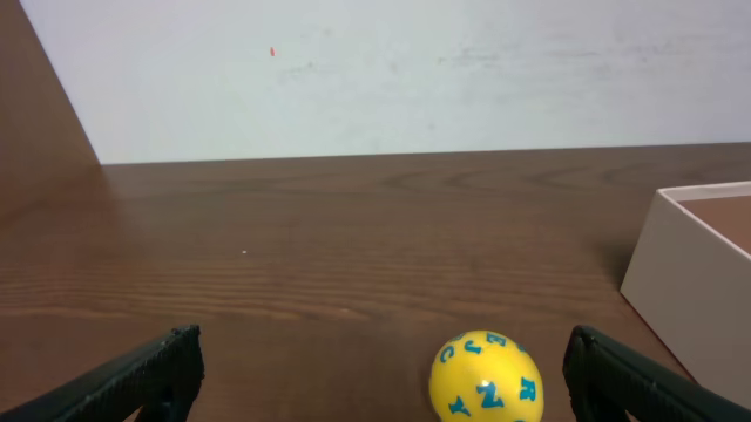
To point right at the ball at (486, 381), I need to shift 2in right and 4in down.
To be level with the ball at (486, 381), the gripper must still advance 3in.
